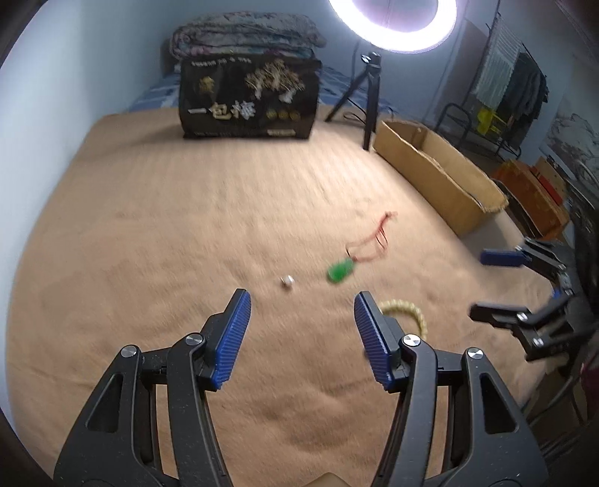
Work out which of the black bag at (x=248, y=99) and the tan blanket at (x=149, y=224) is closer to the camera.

tan blanket

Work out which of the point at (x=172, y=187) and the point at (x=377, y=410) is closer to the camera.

point at (x=377, y=410)

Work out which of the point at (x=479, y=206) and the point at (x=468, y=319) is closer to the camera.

point at (x=468, y=319)

